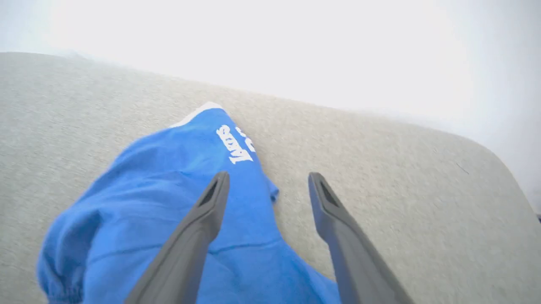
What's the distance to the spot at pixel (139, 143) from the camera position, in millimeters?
I'd say 221 mm.
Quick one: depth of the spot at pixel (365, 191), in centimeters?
Around 24.7 cm.
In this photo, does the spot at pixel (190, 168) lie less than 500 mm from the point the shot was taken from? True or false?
True.
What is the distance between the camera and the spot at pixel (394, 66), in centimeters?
Estimated at 38.7 cm.
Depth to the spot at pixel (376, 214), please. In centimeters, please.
I'd estimate 22.8 cm.
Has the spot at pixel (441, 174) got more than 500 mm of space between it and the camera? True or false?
False.
